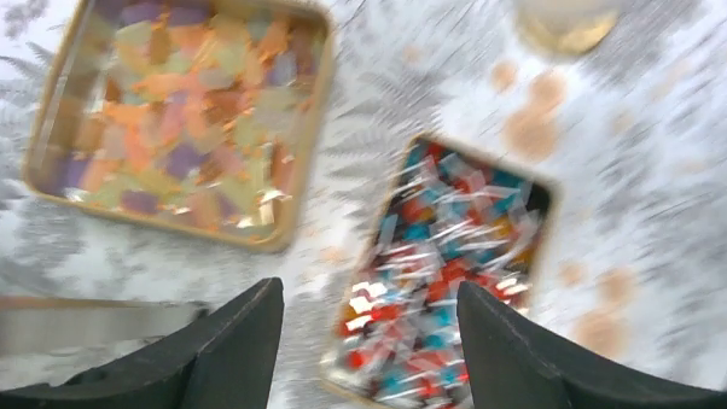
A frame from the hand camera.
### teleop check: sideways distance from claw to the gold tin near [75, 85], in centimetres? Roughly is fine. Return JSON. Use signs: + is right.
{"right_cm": -23}

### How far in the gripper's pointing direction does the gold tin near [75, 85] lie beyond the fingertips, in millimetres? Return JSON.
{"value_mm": 229}

